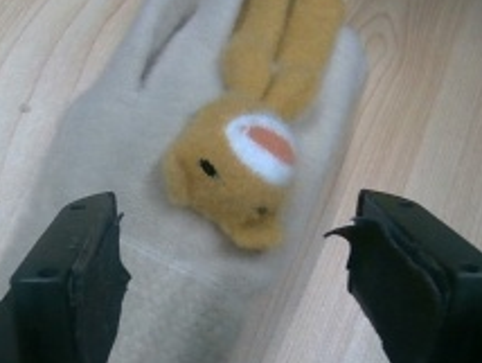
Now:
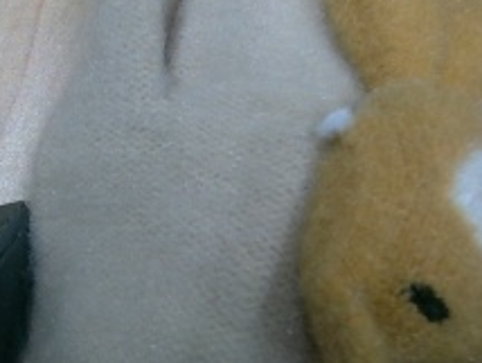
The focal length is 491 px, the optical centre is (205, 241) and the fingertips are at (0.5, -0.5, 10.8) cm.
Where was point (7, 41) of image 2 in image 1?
[67, 70]
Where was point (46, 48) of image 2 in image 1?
[88, 76]
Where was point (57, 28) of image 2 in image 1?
[95, 66]
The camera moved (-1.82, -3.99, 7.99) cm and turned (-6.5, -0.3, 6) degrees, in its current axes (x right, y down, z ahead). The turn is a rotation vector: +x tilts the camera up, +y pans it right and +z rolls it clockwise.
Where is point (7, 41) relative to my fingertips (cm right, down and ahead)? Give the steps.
Same point in image 1: (67, 70)
Lens distortion: small
Corrected for the turn = (67, 70) rotated by (6.5, 0.3, -6) degrees = (43, 21)
Parallax in x = 43 − 7 = 36 px
Pixels from centre = 43 − 205 = -162 px
Depth = (focal length × move right − pixels from centre × move ahead) / parallax = (491 × (-1.82) − (-162) × 7.99) / 36 = (-893.62 − (-1294.38)) / 36 = 400.76 / 36 = 11.1 cm
Right of the camera = (x − centre x) × depth / focal length = (7 − 205) × 11.1 / 491 = -4.5 cm
Down from the camera = (y − centre y) × depth / focal length = (41 − 241) × 11.1 / 491 = -4.5 cm
From the fingertips = (right, down, depth) − fingertips = (-4.5, -4.5, 11.1) − (0.5, -0.5, 10.8) = (-5.0, -4.0, 0.3) cm
Between the fingers? no
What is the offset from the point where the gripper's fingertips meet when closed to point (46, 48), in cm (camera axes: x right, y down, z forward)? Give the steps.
Same point in image 1: (88, 76)
Lens distortion: small
Corrected for the turn = (88, 76) rotated by (6.5, 0.3, -6) degrees = (65, 26)
Parallax in y = 26 − 48 = -22 px
Pixels from centre = 26 − 241 = -215 px
Depth = (focal length × move down − pixels from centre × move ahead) / parallax = (491 × (-3.99) − (-215) × 7.99) / (-22) = (-1959.09 − (-1717.85)) / (-22) = -241.24 / (-22) = 11.0 cm
Right of the camera = (x − centre x) × depth / focal length = (46 − 205) × 11.0 / 491 = -3.6 cm
Down from the camera = (y − centre y) × depth / focal length = (48 − 241) × 11.0 / 491 = -4.3 cm
From the fingertips = (right, down, depth) − fingertips = (-3.6, -4.3, 11.0) − (0.5, -0.5, 10.8) = (-4.1, -3.8, 0.2) cm
Between the fingers? no
